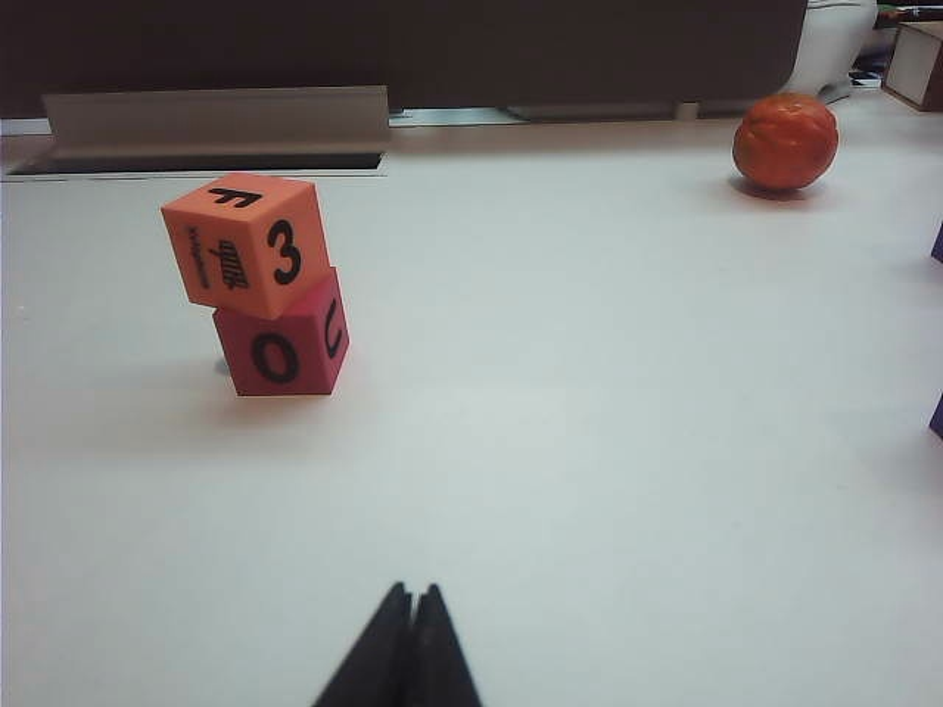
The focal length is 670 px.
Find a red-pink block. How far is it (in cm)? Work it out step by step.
Position in the image: (289, 354)
Opposite edges: (227, 363), (345, 326)
Span in pixels = sqrt((345 - 227)**2 + (363 - 326)**2) = 124 px
Actual span ~ 6.4 cm
Depth = focal length * actual span / span in pixels = 670 * 6.4 / 124 = 34.6 cm
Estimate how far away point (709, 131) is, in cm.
69.7
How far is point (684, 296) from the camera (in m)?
0.42
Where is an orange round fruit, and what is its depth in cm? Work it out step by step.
Position in the image: (787, 136)
Opposite edges: (785, 93), (785, 189)
Span in pixels = 189 - 93 = 96 px
Actual span ~ 7.3 cm
Depth = focal length * actual span / span in pixels = 670 * 7.3 / 96 = 50.9 cm
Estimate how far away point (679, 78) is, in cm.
70.4
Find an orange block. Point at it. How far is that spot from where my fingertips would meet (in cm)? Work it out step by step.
Where the fingertips would meet: at (417, 612), depth ~ 9.6 cm
Orange block: at (246, 234), depth ~ 29.8 cm
Forward = object depth - fingertip depth = 29.8 - 9.6 = 20.2 cm
Right of the fingertips ~ -9.4 cm
Down from the fingertips ~ -8.9 cm
Straight-line distance = sqrt(forward**2 + right**2 + down**2) = sqrt(20.2**2 + (-9.4)**2 + (-8.9)**2) = 24.0 cm
